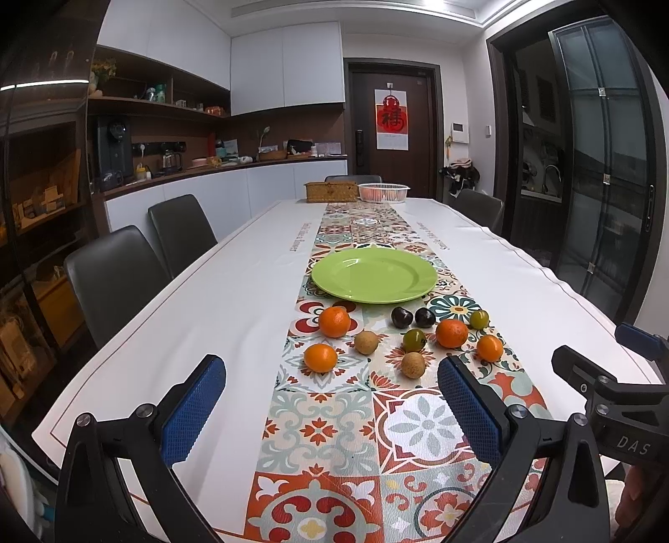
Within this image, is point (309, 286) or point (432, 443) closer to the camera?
point (432, 443)

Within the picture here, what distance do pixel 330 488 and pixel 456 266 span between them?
0.482 meters

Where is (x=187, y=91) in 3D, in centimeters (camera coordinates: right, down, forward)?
(-115.3, -153.8, 136.8)

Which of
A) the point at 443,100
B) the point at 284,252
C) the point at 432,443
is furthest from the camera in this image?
the point at 443,100

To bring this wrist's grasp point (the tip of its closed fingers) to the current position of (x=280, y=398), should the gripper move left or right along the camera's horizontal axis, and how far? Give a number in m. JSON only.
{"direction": "left", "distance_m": 0.050}

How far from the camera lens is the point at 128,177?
3.428 feet

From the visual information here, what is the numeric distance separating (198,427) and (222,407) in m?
0.174

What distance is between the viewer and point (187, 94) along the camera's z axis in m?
1.418

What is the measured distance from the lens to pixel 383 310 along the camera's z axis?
36.9 centimetres

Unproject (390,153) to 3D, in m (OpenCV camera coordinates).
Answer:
(0.606, -1.354, 2.365)

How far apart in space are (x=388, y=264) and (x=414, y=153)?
2.394 m

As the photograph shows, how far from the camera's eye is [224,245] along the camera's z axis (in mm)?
691

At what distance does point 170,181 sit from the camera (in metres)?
1.062

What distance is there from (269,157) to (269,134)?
319 mm

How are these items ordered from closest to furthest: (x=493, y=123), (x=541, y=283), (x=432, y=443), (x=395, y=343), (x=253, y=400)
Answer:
1. (x=432, y=443)
2. (x=253, y=400)
3. (x=395, y=343)
4. (x=541, y=283)
5. (x=493, y=123)

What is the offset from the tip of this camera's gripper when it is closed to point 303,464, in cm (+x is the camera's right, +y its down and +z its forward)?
(-2.3, 11.2, 4.0)

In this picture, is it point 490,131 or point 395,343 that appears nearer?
point 395,343

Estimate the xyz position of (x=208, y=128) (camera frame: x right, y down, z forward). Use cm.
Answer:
(-119.6, -152.1, 195.8)

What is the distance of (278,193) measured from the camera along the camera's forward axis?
213.2 cm

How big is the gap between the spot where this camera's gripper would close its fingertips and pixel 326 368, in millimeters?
135

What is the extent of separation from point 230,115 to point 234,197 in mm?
876

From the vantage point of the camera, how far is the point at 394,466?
0.164 metres

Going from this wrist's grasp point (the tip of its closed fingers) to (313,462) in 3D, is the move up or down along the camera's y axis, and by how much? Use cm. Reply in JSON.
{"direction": "down", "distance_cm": 11.0}

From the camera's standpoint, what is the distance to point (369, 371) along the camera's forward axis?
0.265 m

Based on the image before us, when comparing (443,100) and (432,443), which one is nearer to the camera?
(432,443)

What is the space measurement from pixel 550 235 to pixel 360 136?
218.0 cm

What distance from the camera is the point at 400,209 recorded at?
1041 millimetres
